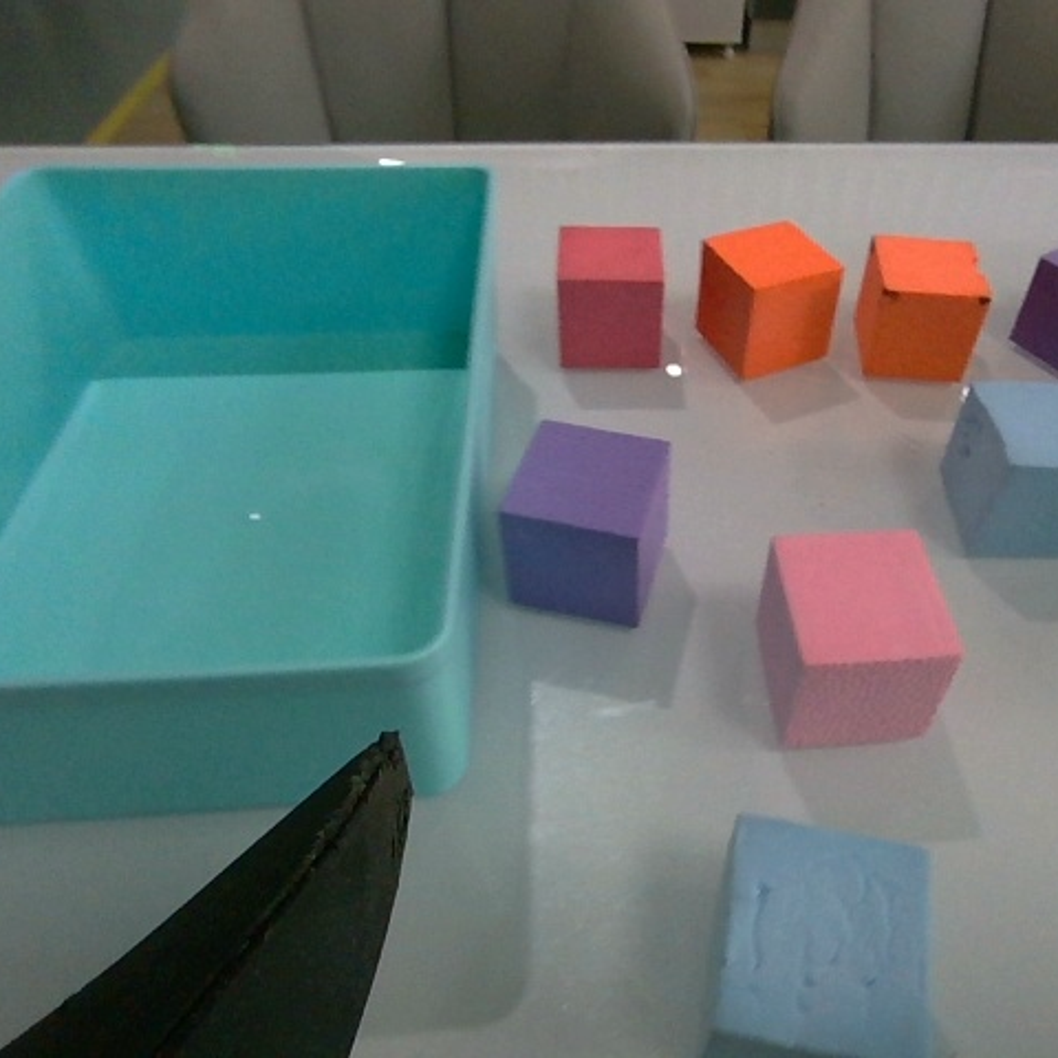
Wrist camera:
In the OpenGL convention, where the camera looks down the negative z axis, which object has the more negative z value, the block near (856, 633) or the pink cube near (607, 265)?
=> the pink cube
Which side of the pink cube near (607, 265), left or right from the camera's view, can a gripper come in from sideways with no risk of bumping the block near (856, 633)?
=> left
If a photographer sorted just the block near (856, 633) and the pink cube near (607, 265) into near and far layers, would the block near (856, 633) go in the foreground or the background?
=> the foreground
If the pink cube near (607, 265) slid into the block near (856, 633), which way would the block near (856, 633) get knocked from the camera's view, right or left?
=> right
